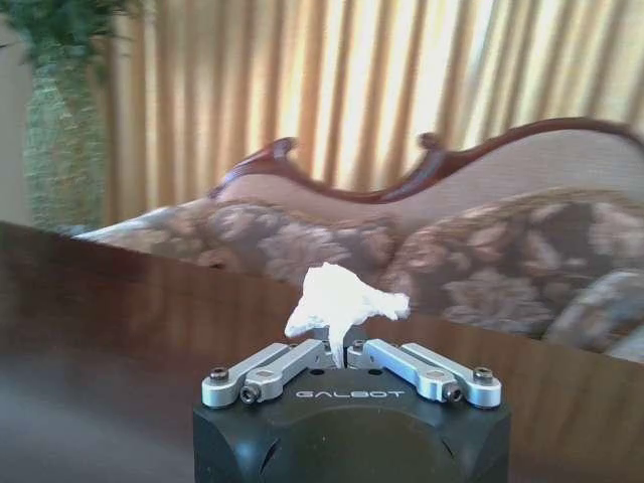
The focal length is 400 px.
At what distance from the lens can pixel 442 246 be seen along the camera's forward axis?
1269mm

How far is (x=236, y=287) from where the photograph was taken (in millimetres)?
442

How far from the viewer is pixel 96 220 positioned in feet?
6.272

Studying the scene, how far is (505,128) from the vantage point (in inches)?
73.55

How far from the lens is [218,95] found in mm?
2213

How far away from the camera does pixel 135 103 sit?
7.692ft

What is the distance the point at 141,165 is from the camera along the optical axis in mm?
2442

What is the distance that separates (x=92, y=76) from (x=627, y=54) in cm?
238.9

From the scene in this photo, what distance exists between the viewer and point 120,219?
258.3cm

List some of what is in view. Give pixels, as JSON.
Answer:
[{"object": "crumpled white paper scrap", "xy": [342, 298]}]

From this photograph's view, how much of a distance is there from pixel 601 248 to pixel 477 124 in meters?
0.956

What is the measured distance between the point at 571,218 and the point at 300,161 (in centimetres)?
137.9

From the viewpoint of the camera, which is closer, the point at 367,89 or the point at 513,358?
the point at 513,358

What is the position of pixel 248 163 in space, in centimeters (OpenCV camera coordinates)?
(-29.9, -34.6, 168.9)

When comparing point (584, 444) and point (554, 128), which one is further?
point (554, 128)

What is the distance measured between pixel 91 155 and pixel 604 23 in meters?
2.337

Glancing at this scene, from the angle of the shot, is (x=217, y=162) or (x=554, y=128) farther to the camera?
(x=217, y=162)

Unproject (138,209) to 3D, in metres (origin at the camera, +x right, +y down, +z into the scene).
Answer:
(-1.158, -0.222, 2.531)
